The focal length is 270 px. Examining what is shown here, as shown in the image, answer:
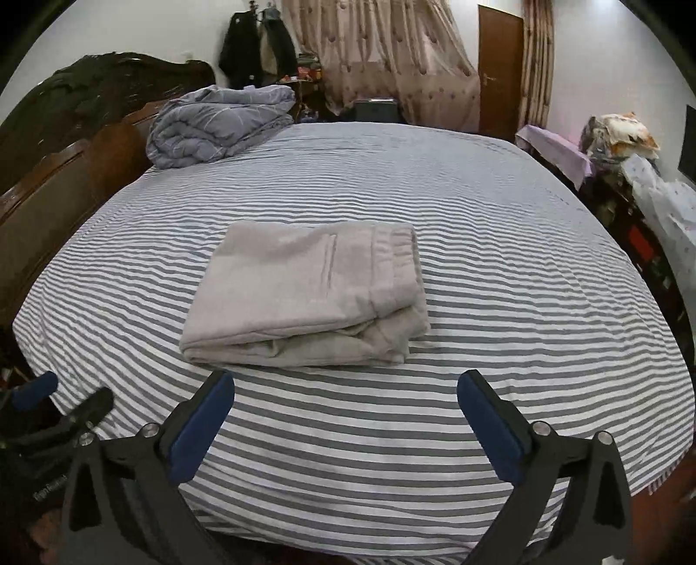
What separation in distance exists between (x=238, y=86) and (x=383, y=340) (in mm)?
2307

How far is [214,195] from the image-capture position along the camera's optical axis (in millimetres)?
608

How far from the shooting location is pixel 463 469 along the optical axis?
0.197m

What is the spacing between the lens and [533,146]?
1917 mm

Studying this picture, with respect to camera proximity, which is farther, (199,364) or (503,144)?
(503,144)

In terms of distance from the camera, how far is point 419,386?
0.853ft

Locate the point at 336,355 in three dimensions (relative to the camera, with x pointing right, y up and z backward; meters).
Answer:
(-0.009, -0.063, -0.266)

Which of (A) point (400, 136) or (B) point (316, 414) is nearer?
(B) point (316, 414)

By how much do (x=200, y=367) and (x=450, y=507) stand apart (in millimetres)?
317

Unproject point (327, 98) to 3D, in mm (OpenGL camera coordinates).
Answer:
(-215, 2411, -2661)

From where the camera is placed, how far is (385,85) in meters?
2.470

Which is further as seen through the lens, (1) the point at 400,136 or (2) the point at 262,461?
(1) the point at 400,136

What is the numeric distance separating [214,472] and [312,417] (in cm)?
12.2

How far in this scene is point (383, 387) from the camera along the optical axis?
262mm

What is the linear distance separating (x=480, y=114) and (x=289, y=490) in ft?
12.521

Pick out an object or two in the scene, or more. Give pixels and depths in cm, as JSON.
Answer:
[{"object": "pale grey fleece pants", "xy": [305, 296], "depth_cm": 28.8}, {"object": "grey-and-white striped bed", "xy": [500, 270], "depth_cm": 37.8}]

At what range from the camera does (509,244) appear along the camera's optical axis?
429mm

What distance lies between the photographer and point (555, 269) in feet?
1.247
